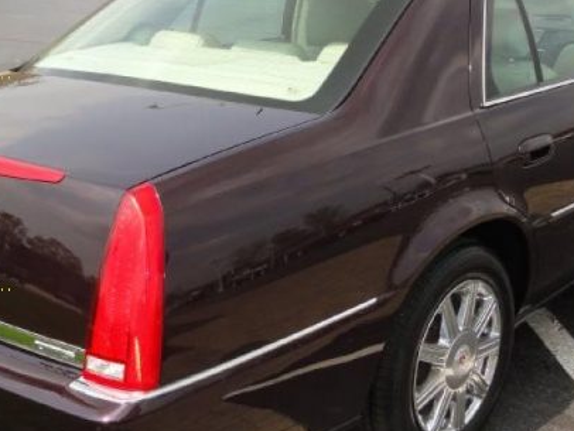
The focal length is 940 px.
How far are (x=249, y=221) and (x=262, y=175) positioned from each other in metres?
0.15

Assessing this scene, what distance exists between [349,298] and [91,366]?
739mm

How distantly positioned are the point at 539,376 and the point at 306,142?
175 centimetres

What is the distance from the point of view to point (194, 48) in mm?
3377

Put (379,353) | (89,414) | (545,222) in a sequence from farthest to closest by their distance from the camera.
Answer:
1. (545,222)
2. (379,353)
3. (89,414)

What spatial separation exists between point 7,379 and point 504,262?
179 centimetres

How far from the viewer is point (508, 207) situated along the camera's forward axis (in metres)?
3.12

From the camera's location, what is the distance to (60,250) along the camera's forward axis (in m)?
2.29

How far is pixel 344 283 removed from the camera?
2574 mm

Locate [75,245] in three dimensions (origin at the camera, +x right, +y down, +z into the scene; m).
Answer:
(-0.51, 0.07, 2.28)

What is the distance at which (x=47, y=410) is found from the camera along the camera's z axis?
88.3 inches

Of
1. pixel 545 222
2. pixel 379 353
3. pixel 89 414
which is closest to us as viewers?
pixel 89 414

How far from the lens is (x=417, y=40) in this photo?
302 cm

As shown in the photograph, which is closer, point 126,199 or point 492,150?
point 126,199

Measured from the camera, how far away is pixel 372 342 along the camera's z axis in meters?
2.70

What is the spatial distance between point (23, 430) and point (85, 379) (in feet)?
0.70

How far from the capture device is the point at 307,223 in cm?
247

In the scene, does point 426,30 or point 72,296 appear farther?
point 426,30

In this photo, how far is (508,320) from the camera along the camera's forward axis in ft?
10.8

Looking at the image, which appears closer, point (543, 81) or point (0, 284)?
point (0, 284)

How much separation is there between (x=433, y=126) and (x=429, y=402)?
0.88m

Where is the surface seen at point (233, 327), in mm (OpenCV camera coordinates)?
(-131, 275, 2315)

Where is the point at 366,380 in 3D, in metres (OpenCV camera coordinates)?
(0.23, 0.48, 2.72)
